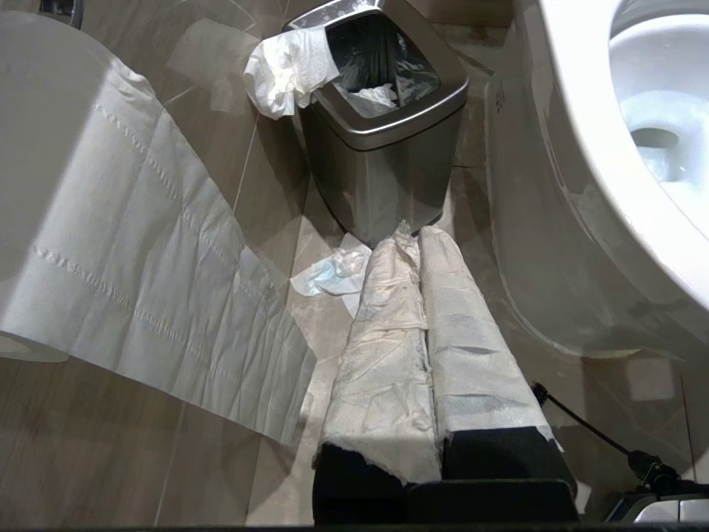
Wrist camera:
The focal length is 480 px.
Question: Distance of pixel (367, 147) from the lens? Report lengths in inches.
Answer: 22.6

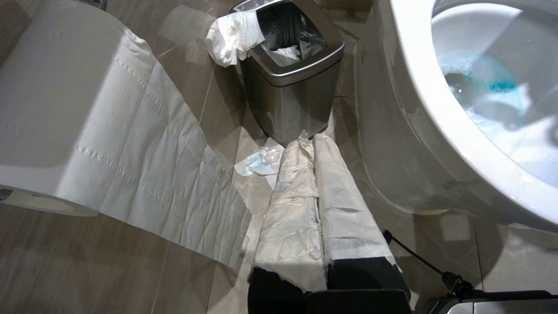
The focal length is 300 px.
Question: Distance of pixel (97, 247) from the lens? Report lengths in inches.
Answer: 11.5

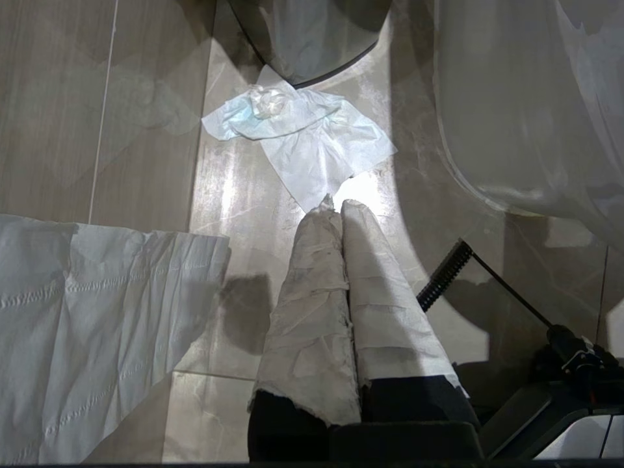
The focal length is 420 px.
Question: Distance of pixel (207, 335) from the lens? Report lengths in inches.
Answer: 24.3

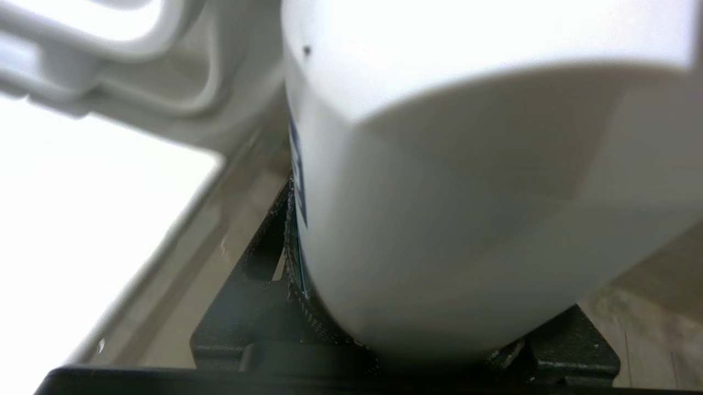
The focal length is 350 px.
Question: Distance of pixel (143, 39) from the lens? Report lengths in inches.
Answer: 3.5

